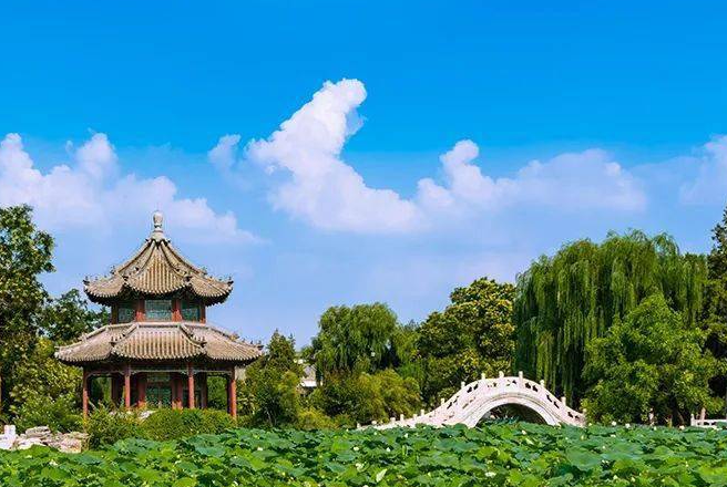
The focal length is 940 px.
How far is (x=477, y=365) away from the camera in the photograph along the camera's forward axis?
40.8 meters

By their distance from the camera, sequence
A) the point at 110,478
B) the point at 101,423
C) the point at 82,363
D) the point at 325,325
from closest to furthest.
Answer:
the point at 110,478
the point at 101,423
the point at 82,363
the point at 325,325

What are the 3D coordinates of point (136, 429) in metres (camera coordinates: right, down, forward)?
(-5.55, 4.57, 22.55)

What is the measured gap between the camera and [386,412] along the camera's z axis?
3398cm

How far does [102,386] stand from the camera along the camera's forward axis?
35202mm

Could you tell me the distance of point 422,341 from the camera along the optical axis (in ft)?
150

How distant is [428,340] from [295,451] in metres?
36.0

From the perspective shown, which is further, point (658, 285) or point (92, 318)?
point (92, 318)

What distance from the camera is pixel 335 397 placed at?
32283mm

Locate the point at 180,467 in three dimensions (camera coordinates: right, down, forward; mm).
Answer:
(-1446, 1770, 7264)

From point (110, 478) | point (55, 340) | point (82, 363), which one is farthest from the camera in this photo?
point (55, 340)

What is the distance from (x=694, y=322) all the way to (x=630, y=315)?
14.9 ft

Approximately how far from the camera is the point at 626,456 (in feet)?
26.7

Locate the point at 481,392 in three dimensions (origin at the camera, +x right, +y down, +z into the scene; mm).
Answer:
(3323, 4213, 26404)

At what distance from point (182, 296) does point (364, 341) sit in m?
16.5

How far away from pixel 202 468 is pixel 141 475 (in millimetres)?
899

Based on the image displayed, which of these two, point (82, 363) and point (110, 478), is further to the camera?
point (82, 363)

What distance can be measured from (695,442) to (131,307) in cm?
2294

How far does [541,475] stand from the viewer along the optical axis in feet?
23.7

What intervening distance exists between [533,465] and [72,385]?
29.5 meters

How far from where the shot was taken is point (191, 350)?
93.2 ft

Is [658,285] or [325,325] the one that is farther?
[325,325]

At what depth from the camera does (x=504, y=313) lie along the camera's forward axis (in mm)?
42632
